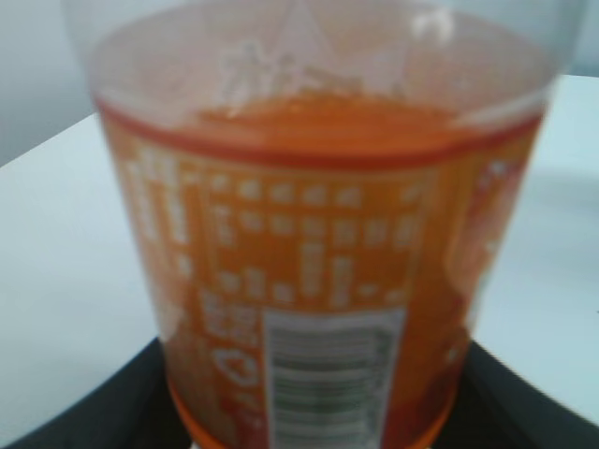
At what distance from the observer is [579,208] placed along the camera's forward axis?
0.307 metres

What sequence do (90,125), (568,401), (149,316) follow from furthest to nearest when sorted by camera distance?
(90,125)
(149,316)
(568,401)

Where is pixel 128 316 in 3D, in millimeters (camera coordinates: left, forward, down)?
(89, 242, 56)

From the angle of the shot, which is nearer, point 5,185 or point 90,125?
point 5,185

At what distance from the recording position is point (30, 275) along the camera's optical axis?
10.63 inches

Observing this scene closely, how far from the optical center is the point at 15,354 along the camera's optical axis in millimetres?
225

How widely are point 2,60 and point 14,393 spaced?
1.148 ft

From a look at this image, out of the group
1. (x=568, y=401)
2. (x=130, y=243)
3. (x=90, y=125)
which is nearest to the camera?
(x=568, y=401)

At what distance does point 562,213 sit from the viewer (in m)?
0.302

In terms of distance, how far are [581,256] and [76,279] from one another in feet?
0.957

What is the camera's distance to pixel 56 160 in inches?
14.98

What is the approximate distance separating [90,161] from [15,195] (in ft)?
0.200

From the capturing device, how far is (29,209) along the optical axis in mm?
326

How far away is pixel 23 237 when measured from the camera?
0.300 m

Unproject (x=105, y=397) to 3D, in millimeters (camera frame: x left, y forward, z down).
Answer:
(31, 75, 30)

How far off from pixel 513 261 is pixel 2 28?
46.9 centimetres

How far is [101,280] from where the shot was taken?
0.871ft

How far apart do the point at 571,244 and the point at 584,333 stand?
0.229 ft

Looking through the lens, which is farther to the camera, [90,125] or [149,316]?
[90,125]

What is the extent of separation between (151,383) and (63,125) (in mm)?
480

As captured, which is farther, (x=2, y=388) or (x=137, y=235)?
(x=137, y=235)

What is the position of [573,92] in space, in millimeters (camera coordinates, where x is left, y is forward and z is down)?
(-270, 458, -115)

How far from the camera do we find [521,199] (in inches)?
12.41
